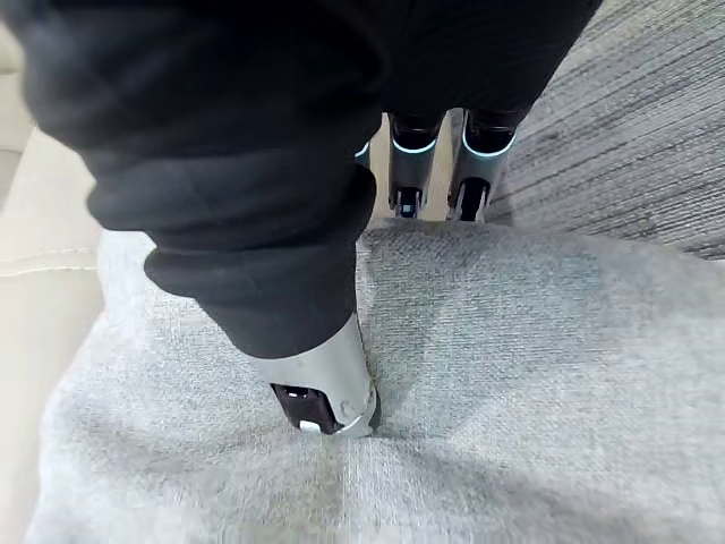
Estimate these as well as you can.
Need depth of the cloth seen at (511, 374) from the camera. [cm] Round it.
11 cm
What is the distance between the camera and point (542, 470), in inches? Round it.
4 in
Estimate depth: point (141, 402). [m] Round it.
0.12 m
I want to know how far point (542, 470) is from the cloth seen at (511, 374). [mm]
29 mm
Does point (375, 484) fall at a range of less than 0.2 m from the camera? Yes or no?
yes
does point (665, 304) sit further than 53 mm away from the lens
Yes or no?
yes
